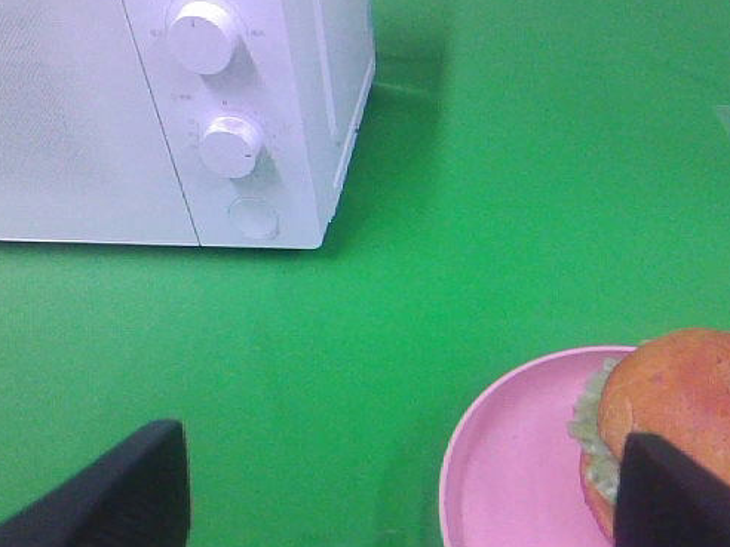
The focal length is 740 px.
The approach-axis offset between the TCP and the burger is 16.7 cm.
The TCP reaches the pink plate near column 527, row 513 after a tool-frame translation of 6.7 cm right, 18.1 cm down and 22.2 cm forward.
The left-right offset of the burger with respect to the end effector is 13.2 cm right.
